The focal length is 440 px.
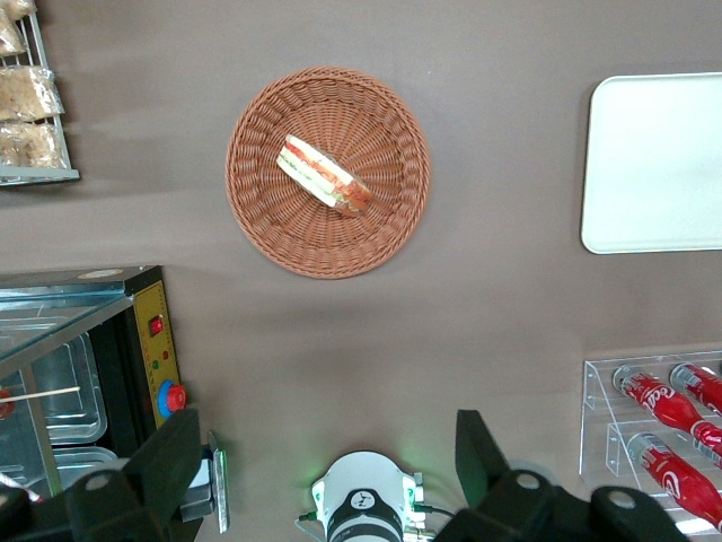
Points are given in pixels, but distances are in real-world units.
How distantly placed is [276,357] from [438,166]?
16.20 inches

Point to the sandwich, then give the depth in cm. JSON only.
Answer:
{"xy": [325, 176], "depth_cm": 56.9}

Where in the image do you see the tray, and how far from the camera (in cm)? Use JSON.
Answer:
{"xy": [660, 164], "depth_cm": 67.5}

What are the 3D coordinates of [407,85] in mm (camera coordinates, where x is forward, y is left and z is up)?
(650, -65, 285)

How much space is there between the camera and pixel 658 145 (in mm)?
668

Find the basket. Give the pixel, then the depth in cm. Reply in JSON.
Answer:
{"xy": [271, 233], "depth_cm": 66.9}

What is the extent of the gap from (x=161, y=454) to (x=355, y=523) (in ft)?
1.95

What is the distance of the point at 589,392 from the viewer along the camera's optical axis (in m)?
0.76

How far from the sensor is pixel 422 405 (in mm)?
769

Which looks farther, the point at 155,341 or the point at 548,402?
the point at 548,402

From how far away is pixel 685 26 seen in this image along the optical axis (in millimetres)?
633

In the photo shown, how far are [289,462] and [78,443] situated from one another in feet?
1.10

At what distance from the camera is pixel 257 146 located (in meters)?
0.65

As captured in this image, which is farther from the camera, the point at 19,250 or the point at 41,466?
the point at 19,250

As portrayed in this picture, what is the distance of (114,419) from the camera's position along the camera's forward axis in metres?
0.62

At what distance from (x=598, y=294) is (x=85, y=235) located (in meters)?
0.84

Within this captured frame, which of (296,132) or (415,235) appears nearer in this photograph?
(296,132)

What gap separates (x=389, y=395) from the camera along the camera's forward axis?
0.76 meters

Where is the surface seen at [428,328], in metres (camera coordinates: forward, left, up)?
(0.737, -0.108, -0.086)

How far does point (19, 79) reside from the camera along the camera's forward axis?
0.59 m
